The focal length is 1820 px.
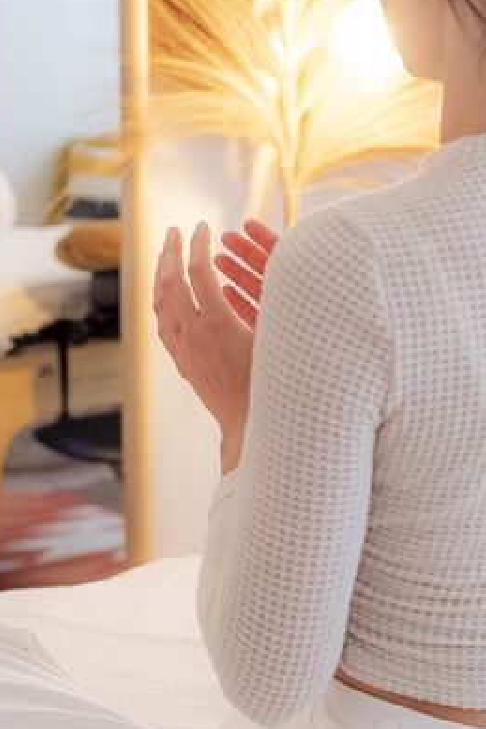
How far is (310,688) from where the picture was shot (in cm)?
126

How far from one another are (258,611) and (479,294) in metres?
0.26

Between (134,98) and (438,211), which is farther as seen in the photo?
(134,98)

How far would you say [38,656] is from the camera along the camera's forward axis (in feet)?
5.01

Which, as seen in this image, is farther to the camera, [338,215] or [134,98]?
[134,98]

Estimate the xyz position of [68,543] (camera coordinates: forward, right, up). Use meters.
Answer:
(2.56, -0.24, -0.25)

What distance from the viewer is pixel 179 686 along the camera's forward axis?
5.95 feet

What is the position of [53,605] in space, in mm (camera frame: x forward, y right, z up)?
(2005, -207, -263)

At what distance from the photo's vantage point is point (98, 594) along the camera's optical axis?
2.06m

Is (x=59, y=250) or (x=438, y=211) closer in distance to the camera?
(x=438, y=211)

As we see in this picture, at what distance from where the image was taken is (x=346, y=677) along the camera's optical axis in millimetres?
1322

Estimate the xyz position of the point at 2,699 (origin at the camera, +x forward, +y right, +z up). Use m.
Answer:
(1.39, -0.18, -0.25)

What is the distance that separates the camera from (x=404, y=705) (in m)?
1.30

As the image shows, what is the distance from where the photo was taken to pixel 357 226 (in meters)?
1.16

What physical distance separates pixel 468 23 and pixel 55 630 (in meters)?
0.94

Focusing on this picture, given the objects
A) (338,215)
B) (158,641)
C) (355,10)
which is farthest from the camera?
(355,10)

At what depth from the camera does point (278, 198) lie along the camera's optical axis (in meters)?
2.54

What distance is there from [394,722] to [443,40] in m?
0.47

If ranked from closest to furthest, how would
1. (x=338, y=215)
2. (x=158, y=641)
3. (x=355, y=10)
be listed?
(x=338, y=215) → (x=158, y=641) → (x=355, y=10)

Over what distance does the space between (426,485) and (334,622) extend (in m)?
0.11

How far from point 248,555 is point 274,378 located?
0.13 meters

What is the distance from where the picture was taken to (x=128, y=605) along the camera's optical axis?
6.66 feet

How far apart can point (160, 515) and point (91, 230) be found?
0.44m
